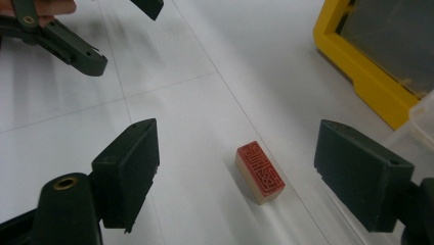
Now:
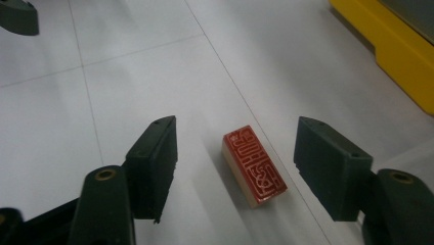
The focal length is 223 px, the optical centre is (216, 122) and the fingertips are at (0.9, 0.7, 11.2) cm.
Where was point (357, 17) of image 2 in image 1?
[337, 58]
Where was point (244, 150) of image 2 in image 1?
[253, 159]
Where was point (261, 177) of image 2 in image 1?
[266, 177]
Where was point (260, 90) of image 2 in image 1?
[263, 114]
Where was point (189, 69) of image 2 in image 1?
[207, 99]
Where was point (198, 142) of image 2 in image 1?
[215, 155]
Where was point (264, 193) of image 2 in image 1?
[268, 188]
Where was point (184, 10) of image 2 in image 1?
[201, 53]
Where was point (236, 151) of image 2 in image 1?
[247, 159]
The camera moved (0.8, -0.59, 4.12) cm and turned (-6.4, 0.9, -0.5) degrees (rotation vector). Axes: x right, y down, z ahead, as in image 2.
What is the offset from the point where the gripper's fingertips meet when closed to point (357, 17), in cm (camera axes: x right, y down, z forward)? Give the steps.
In image 1: (337, 58)
Lens distortion: small
Corrected for the turn = (337, 58) rotated by (6.4, -0.9, 0.5) degrees = (338, 32)
Parallax in x = 338 - 357 = -19 px
Pixels from centre = 338 - 216 = 122 px
Depth = (focal length * move right - pixels from centre * move ahead) / parallax = (223 * 0.8 - 122 * 4.12) / (-19) = (178.4 - 502.64) / (-19) = -324.24 / (-19) = 17.1 cm
Right of the camera = (x - centre x) * depth / focal length = (357 - 216) * 17.1 / 223 = 10.8 cm
Down from the camera = (y - centre y) * depth / focal length = (17 - 122) * 17.1 / 223 = -8.1 cm
From the fingertips = (right, down, depth) - fingertips = (10.8, -8.1, 17.1) - (0.9, 0.7, 11.2) = (9.9, -8.8, 5.9) cm
Between the fingers? no
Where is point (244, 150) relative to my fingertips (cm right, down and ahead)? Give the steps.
In image 1: (253, 159)
Lens distortion: small
Corrected for the turn = (253, 159) rotated by (6.4, -0.9, 0.5) degrees = (249, 134)
Parallax in y = 134 - 150 = -16 px
Pixels from centre = 134 - 122 = 12 px
Depth = (focal length * move down - pixels from centre * move ahead) / parallax = (223 * (-0.59) - 12 * 4.12) / (-16) = (-131.57 - 49.44) / (-16) = -181.01 / (-16) = 11.3 cm
Right of the camera = (x - centre x) * depth / focal length = (244 - 216) * 11.3 / 223 = 1.4 cm
Down from the camera = (y - centre y) * depth / focal length = (150 - 122) * 11.3 / 223 = 1.4 cm
From the fingertips = (right, down, depth) - fingertips = (1.4, 1.4, 11.3) - (0.9, 0.7, 11.2) = (0.5, 0.7, 0.1) cm
Between the fingers? yes
